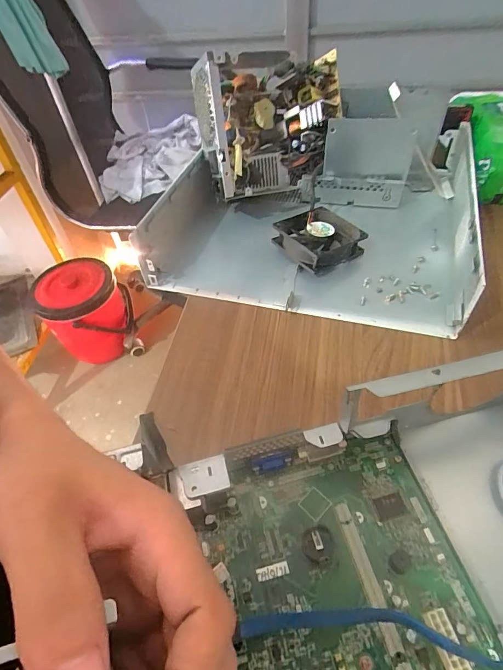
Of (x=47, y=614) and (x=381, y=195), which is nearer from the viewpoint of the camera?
(x=47, y=614)

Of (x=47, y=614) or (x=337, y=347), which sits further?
(x=337, y=347)

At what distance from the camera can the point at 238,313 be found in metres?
0.407

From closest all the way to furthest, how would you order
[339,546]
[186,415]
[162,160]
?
[339,546] < [186,415] < [162,160]

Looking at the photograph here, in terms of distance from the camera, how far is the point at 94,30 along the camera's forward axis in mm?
1052

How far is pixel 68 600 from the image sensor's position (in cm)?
11.1

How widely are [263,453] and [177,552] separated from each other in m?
0.153

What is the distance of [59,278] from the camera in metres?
1.130

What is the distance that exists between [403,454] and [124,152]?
1067mm

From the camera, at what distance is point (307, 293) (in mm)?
420

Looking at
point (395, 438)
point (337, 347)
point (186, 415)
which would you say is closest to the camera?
point (395, 438)

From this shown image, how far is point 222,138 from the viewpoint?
0.501 m

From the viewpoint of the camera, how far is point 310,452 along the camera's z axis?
0.944ft

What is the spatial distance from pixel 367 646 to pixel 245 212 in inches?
18.42

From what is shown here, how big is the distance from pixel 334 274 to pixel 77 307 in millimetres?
872

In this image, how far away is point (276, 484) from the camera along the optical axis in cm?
28.4

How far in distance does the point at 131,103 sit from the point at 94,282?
0.562 m

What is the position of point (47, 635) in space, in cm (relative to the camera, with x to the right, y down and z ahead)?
(-5.6, 8.3, 10.7)

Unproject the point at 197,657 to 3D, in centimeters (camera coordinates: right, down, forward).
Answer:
(-1.6, 9.6, 11.5)

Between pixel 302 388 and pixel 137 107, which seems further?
pixel 137 107

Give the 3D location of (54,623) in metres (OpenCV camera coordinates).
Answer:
(-0.055, 0.080, 0.108)

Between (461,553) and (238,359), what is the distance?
0.728ft

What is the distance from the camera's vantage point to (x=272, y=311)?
0.405m
